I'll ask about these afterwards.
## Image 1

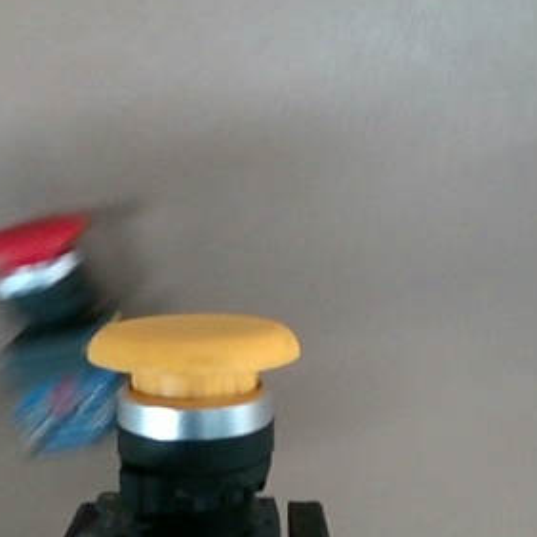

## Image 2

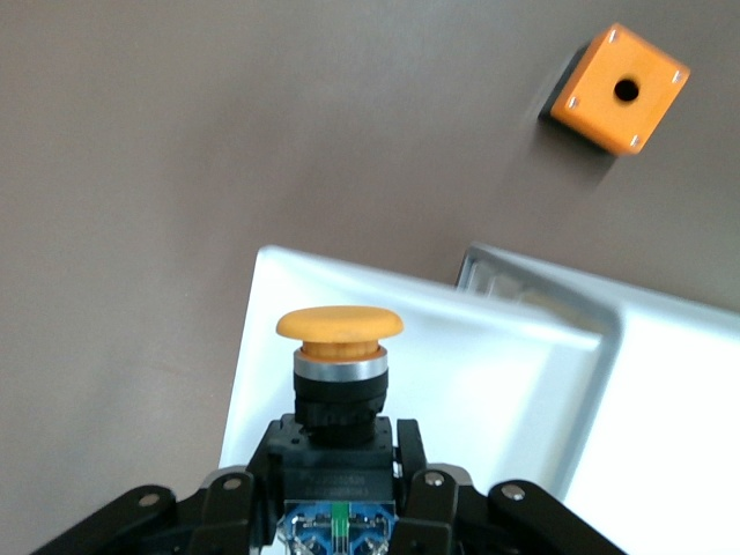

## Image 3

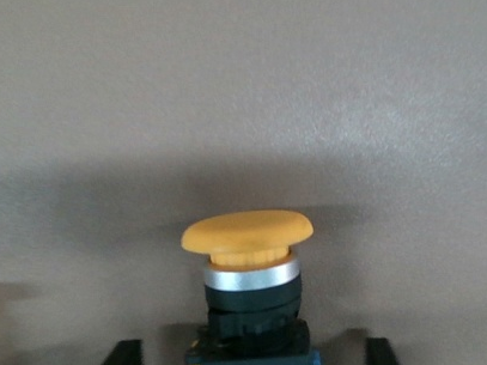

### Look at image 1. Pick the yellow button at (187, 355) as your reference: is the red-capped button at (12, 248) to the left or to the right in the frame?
left

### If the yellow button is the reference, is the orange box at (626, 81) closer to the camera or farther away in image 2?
farther

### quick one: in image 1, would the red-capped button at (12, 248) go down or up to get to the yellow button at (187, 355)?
down

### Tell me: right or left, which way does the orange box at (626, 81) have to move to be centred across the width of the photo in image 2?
left

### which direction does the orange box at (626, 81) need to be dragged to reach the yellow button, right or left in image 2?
left

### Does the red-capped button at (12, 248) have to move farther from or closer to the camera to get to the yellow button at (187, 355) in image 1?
closer

